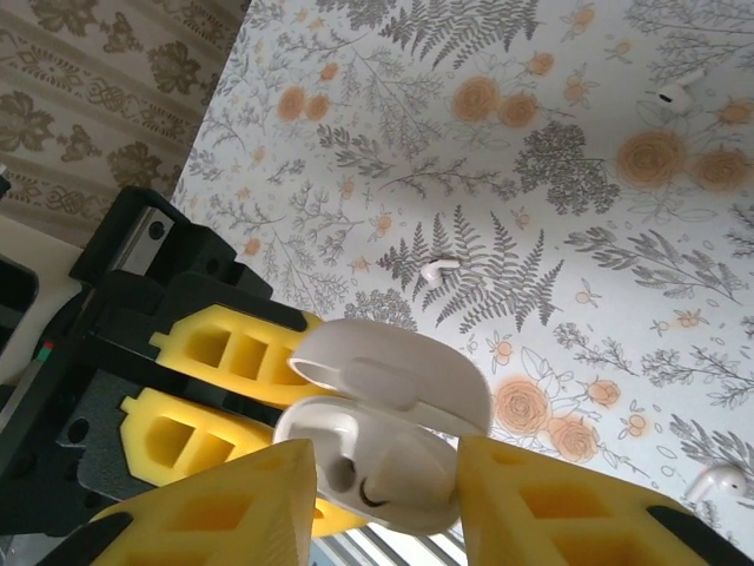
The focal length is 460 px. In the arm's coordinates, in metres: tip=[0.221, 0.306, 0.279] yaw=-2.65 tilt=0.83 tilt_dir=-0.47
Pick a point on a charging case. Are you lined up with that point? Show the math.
Charging case: at (404, 386)
Going straight down, the gripper lands at: (391, 456)
Error right in the image ≈ 0.008 m
Error up in the image ≈ 0.014 m
Image right, in the arm's axes = (cos(yaw), sin(yaw)) = (cos(-2.65), sin(-2.65)) = (-0.882, -0.472)
Image up, in the arm's axes = (-sin(yaw), cos(yaw)) = (0.472, -0.882)
Move = error right * image right + error up * image up = 0.008 * (-0.882, -0.472) + 0.014 * (0.472, -0.882) = (0.000, -0.016) m
Target = tip + move = (0.221, 0.306) + (0.000, -0.016) = (0.221, 0.290) m
Distance to move = sqrt(0.000^2 + (-0.016)^2) = 0.016 m
Lined up (within 0.02 m)? 0.016 < 0.02, so yes
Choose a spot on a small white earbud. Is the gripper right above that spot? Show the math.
Small white earbud: at (430, 271)
Going straight down, the gripper lands at: (391, 456)
Error right in the image ≈ -0.105 m (measured parallel to the ground, though from here the point appears right of the landing spot)
Error up in the image ≈ 0.102 m
Image right, in the arm's axes = (cos(yaw), sin(yaw)) = (cos(-2.65), sin(-2.65)) = (-0.882, -0.472)
Image up, in the arm's axes = (-sin(yaw), cos(yaw)) = (0.472, -0.882)
Move = error right * image right + error up * image up = -0.105 * (-0.882, -0.472) + 0.102 * (0.472, -0.882) = (0.141, -0.040) m
Target = tip + move = (0.221, 0.306) + (0.141, -0.040) = (0.362, 0.266) m
Distance to move = sqrt(0.141^2 + (-0.040)^2) = 0.147 m
Lined up (within 0.02 m)? 0.147 >= 0.02, so no
